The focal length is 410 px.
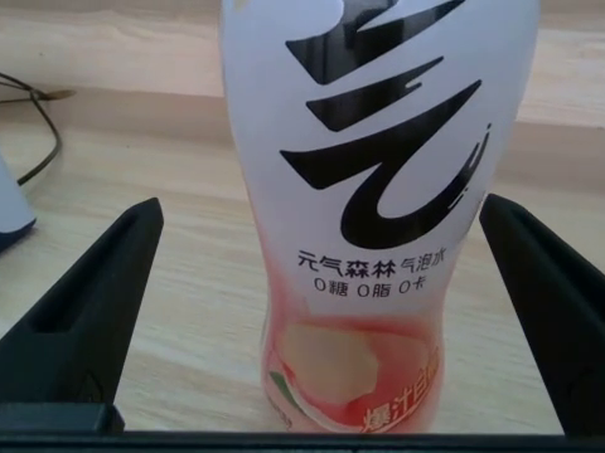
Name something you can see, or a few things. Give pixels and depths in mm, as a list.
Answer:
- bottle [359,252]: 91 mm

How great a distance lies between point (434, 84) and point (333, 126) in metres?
0.018

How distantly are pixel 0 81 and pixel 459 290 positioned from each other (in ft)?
2.463

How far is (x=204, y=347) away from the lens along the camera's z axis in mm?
217

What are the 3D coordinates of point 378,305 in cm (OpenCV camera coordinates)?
(1.9, 2.0, 10.4)

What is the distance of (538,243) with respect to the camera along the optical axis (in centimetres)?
10.2

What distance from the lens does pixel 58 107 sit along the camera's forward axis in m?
0.542

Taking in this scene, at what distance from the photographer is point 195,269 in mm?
264

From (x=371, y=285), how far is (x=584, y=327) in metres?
0.043

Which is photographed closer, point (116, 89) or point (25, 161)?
point (25, 161)

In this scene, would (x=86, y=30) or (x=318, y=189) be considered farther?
(x=86, y=30)

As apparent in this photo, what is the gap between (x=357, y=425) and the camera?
0.129m

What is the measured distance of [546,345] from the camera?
9.2 centimetres

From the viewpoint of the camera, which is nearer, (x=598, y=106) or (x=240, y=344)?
(x=240, y=344)

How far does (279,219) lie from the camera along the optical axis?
0.304ft

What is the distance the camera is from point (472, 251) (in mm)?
268

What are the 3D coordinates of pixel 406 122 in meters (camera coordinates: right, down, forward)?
(0.018, -0.018, 0.072)

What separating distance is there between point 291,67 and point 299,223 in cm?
3.4
